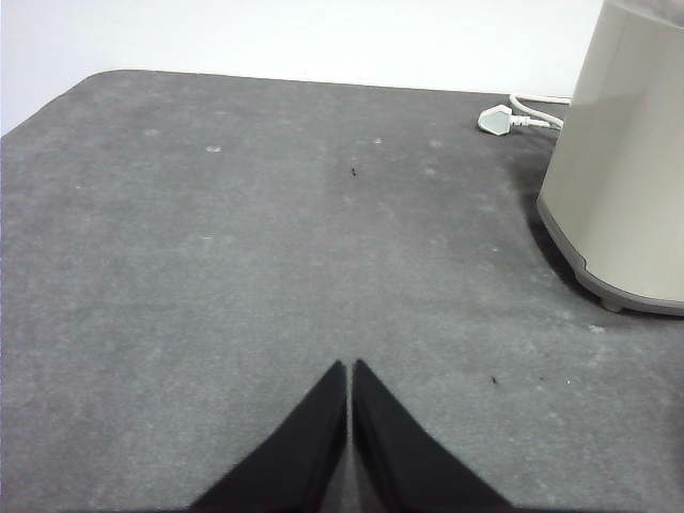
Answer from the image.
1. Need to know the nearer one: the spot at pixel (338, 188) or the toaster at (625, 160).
the toaster at (625, 160)
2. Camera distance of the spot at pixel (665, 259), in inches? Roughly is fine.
11 inches
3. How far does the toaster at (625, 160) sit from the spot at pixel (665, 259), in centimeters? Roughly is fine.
6 centimeters
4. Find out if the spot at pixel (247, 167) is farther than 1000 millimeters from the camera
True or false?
false
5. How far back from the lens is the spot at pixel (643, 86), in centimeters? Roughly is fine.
27 centimeters
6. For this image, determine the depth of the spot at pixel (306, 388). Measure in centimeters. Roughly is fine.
26 centimeters
